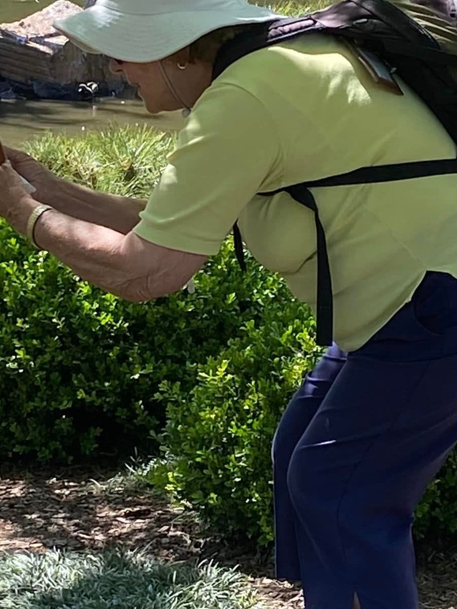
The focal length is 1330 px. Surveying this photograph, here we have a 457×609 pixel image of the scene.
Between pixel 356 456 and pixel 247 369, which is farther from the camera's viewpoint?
pixel 247 369

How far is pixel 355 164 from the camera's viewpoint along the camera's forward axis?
230 cm

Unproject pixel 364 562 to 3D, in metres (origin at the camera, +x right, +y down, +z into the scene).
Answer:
(0.26, 0.49, 2.51)

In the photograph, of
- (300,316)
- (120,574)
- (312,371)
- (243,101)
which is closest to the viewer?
(243,101)

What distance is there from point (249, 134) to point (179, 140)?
13 centimetres

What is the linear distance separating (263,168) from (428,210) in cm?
31

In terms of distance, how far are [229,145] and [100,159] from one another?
400 cm

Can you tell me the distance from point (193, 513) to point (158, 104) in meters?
1.93

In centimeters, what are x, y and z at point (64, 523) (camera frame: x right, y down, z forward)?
(-51, 69, 420)

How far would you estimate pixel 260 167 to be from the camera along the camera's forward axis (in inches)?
88.4

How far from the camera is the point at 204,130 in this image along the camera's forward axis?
2222mm

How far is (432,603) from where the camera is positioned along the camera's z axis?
359 cm

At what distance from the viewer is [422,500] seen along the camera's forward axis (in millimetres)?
3737

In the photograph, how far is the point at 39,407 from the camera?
15.2 feet

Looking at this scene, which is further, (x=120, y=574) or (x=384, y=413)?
(x=120, y=574)

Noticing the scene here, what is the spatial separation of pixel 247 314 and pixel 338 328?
2427mm

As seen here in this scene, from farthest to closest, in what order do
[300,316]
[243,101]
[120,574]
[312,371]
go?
1. [300,316]
2. [120,574]
3. [312,371]
4. [243,101]

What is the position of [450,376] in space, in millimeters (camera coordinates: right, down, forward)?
(399, 131, 2383)

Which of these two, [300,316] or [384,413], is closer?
[384,413]

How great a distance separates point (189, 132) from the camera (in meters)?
2.24

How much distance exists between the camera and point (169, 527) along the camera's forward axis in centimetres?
410

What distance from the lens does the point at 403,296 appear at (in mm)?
2341

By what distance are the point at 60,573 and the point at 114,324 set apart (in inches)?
54.6
